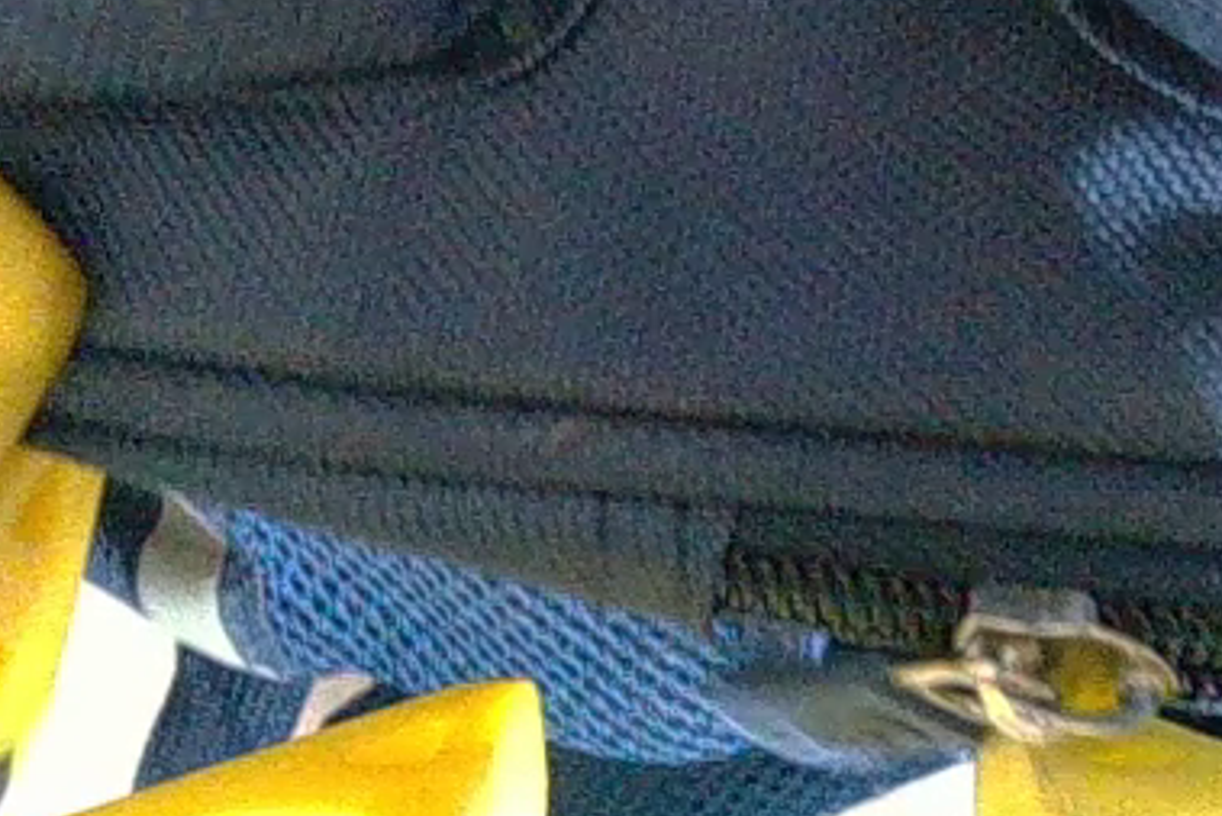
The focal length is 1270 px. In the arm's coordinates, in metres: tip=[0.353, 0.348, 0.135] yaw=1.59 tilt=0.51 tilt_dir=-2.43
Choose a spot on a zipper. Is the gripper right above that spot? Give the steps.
Zipper: pixel (1197, 659)
Spot straight below the gripper: (762, 750)
Offset right in the picture ≈ 0.029 m
Offset up in the picture ≈ 0.012 m
Picture right, in the arm's axes = (cos(yaw), sin(yaw)) = (cos(1.59), sin(1.59)) = (-0.019, 1.000)
Picture up, in the arm's axes = (-sin(yaw), cos(yaw)) = (-1.000, -0.019)
Move = offset right * picture right + offset up * picture up = 0.029 * (-0.019, 1.000) + 0.012 * (-1.000, -0.019) = (-0.013, 0.029) m
New position = tip + move = (0.353, 0.348) + (-0.013, 0.029) = (0.340, 0.377) m
Distance to move = sqrt((-0.013)^2 + 0.029^2) = 0.032 m
Lined up (within 0.02 m)? 0.032 >= 0.02, so no
